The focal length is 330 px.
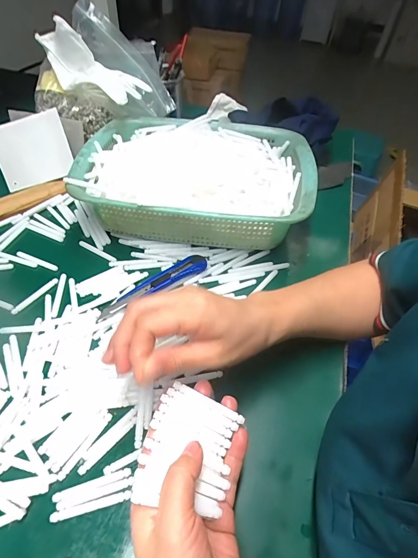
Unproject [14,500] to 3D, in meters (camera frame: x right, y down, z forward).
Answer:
(-0.146, 0.166, 0.249)

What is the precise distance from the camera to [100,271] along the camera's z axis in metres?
0.405

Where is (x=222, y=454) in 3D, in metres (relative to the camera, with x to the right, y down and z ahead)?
(0.010, 0.128, 0.244)

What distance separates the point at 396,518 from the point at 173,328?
16.6 centimetres

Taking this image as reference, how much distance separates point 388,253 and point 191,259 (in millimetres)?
215

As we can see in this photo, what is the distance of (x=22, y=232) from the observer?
44.0 centimetres

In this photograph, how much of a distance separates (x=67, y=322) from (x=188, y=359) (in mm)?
177

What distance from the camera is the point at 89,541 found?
242mm

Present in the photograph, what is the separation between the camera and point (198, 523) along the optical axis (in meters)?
0.189

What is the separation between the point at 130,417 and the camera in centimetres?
29.6

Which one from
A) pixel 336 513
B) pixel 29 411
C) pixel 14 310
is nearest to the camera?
pixel 336 513

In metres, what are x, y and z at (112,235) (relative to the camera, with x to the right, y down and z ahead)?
(-0.128, -0.057, 0.441)

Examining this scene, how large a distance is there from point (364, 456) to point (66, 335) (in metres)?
0.283

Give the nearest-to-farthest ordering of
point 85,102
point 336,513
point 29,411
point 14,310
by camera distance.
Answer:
point 336,513 < point 29,411 < point 14,310 < point 85,102

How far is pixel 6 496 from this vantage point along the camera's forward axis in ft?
0.824

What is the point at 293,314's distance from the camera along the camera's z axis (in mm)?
284

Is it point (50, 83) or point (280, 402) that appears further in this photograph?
point (50, 83)

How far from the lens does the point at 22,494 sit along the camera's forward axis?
0.253m

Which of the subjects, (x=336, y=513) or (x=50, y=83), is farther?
(x=50, y=83)

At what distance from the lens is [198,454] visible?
0.727ft

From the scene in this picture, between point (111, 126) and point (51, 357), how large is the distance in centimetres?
34.2

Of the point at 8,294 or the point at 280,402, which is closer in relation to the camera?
the point at 280,402

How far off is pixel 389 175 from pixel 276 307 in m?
0.502
